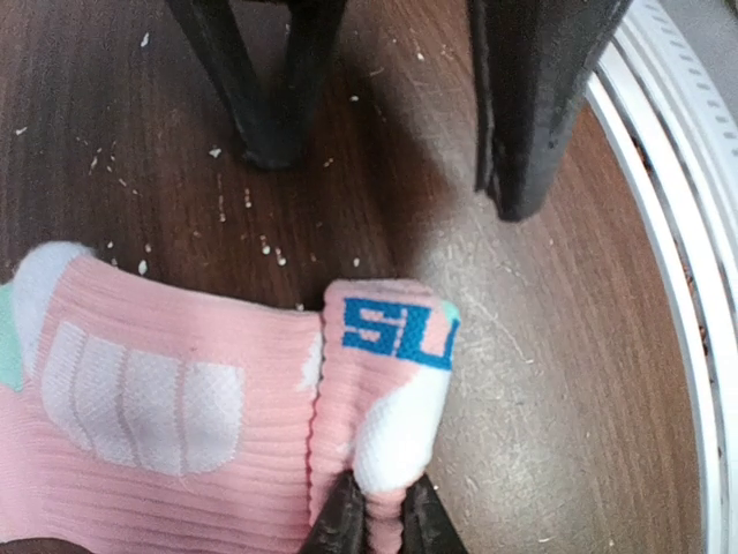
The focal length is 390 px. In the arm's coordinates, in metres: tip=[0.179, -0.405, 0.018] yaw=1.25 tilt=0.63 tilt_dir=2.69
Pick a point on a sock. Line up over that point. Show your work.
Sock: pixel (390, 334)
Where the gripper would land: (383, 490)
Gap right in the picture: about 0.000 m
Gap up in the picture: about 0.041 m
Picture right, in the arm's axes = (cos(yaw), sin(yaw)) = (cos(1.25), sin(1.25)) = (0.315, 0.949)
Picture up, in the arm's axes = (-sin(yaw), cos(yaw)) = (-0.949, 0.315)
Move = gap right * picture right + gap up * picture up = 0.000 * (0.315, 0.949) + 0.041 * (-0.949, 0.315) = (-0.039, 0.013) m
Goal = tip + move = (0.179, -0.405) + (-0.039, 0.013) = (0.140, -0.392) m
Distance to move = sqrt((-0.039)^2 + 0.013^2) = 0.041 m
Lined up before moving (within 0.02 m)? 0.041 >= 0.02, so no
